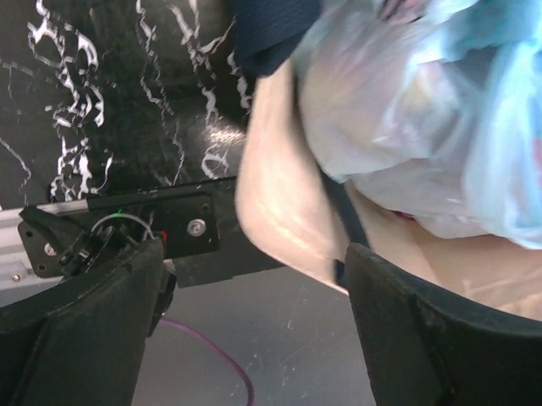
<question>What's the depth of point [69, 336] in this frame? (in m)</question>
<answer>Approximately 0.074 m</answer>
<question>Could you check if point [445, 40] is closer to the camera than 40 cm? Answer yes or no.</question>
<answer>Yes</answer>
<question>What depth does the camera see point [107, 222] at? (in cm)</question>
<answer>Approximately 35.9 cm</answer>
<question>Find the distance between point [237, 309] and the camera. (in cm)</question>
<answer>Approximately 45.3 cm</answer>
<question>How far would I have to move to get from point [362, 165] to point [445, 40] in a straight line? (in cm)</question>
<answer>Approximately 7.7 cm</answer>
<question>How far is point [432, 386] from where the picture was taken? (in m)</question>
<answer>Approximately 0.076 m</answer>
